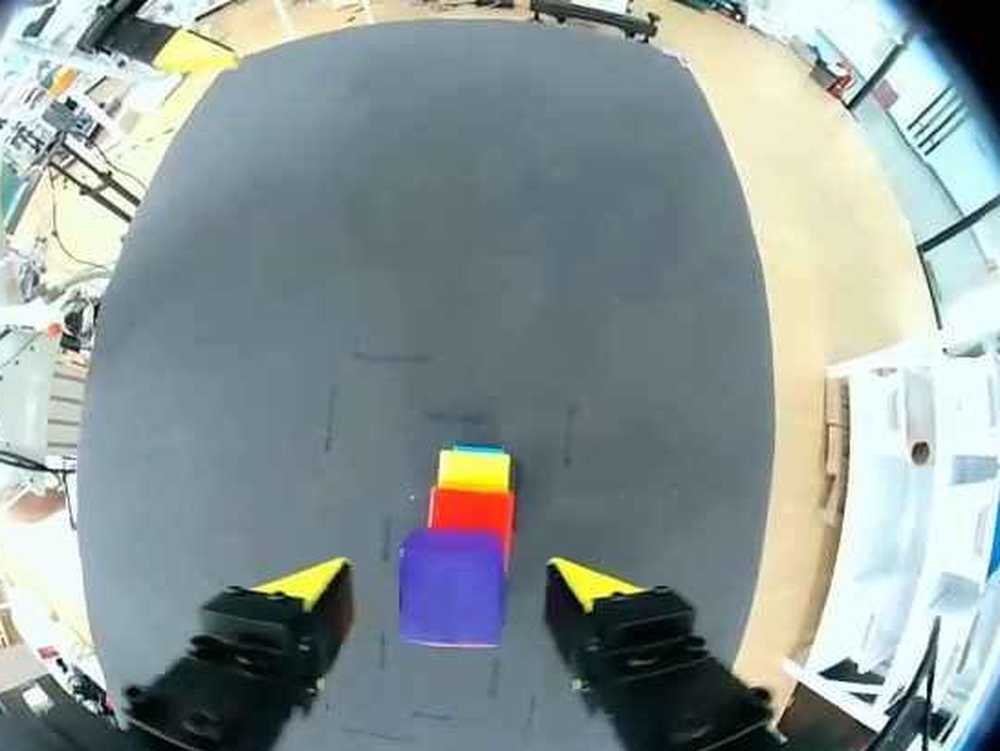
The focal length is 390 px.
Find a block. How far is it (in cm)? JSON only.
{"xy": [480, 471], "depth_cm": 16.5}
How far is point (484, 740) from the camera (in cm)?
23.6
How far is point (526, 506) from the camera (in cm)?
25.0
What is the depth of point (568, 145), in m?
0.27
